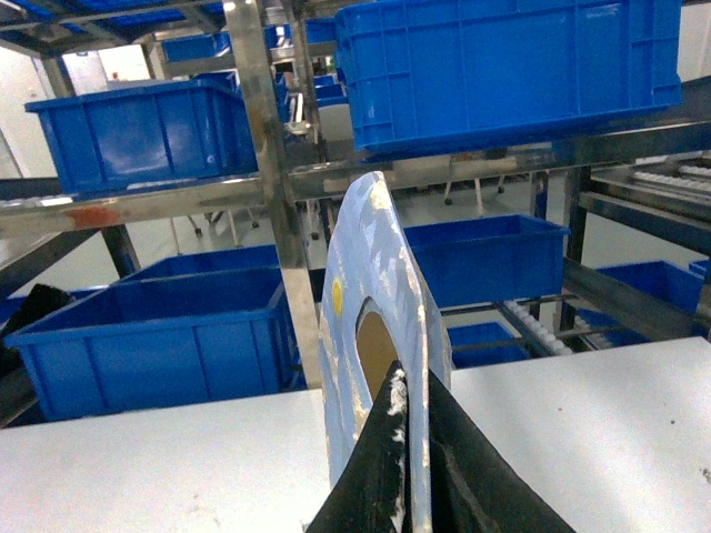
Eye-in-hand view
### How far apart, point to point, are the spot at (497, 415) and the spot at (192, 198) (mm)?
512 mm

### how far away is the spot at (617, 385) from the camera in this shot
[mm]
646 mm

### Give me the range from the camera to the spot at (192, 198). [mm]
587 mm

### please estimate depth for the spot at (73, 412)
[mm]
790 mm

